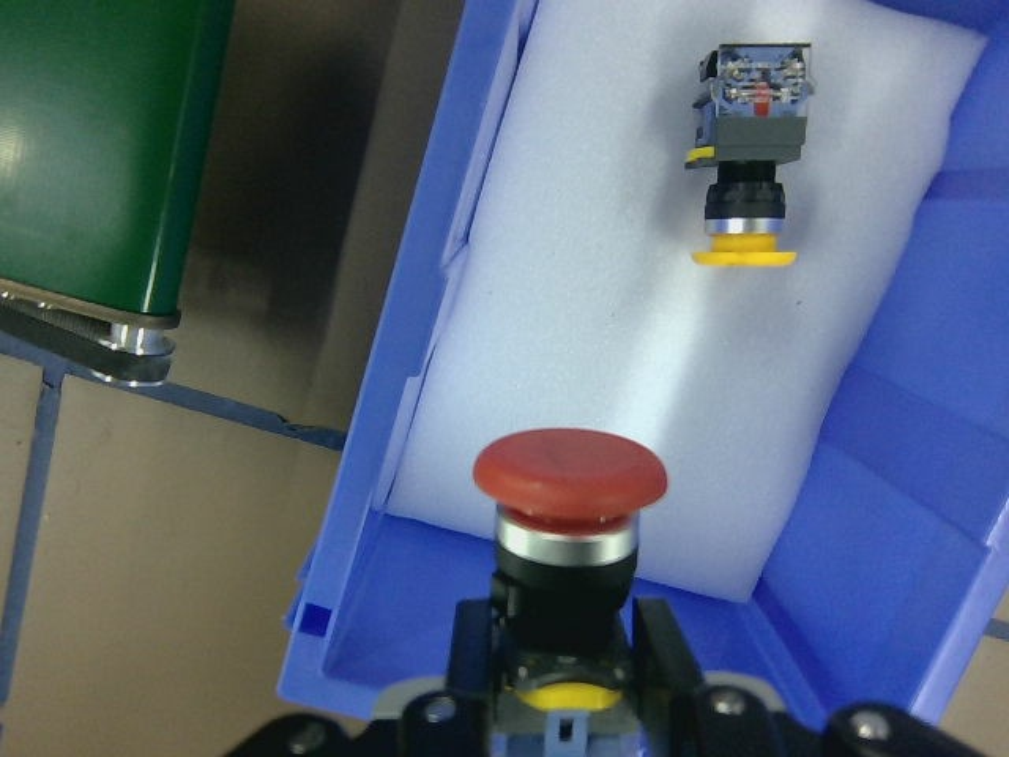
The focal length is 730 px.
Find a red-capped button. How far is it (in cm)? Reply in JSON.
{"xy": [569, 480], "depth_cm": 14.0}
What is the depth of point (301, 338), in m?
0.34
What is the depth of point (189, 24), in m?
0.24
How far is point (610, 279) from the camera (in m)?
0.30
